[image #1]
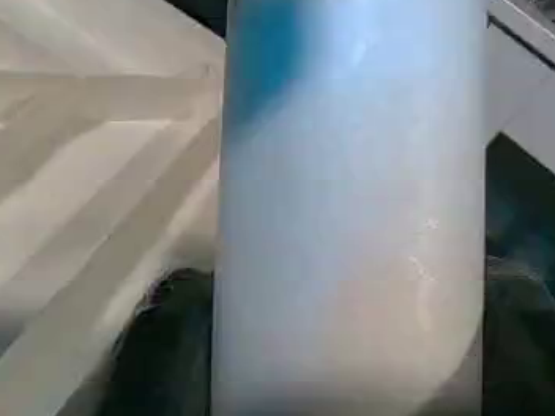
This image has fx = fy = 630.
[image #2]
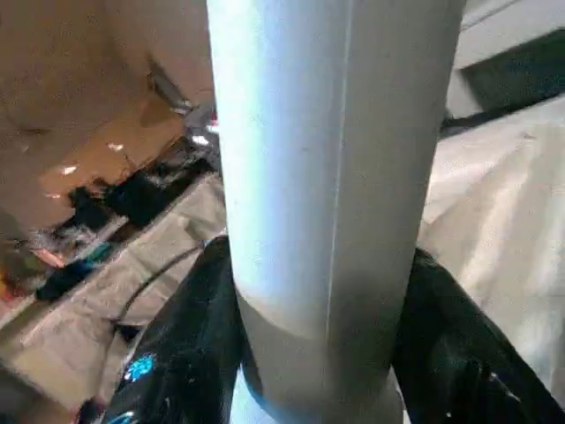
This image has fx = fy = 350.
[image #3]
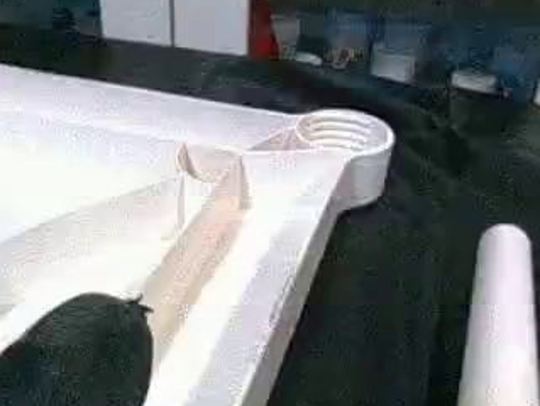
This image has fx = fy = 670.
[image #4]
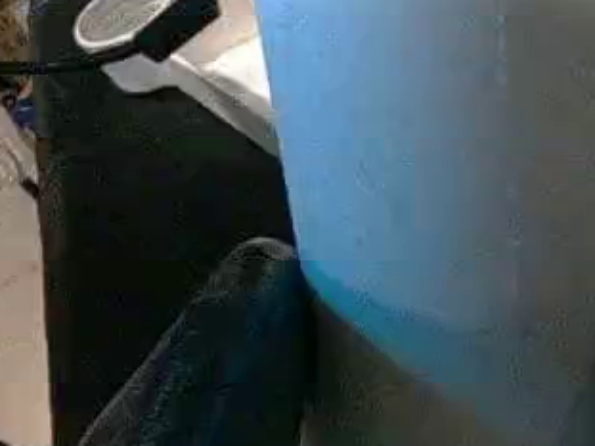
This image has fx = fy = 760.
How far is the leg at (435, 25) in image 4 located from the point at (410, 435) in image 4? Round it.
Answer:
about 5 cm
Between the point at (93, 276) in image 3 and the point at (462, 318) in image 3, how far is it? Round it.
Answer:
about 17 cm
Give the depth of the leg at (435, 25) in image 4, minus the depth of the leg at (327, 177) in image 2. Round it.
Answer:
2 cm
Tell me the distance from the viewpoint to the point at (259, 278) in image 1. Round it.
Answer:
about 8 cm
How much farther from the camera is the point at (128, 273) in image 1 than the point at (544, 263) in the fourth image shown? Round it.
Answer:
21 cm
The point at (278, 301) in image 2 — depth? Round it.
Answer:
about 6 cm
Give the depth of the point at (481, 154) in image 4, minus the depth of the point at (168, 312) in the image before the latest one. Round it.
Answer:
-19 cm
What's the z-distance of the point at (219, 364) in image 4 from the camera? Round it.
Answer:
about 8 cm
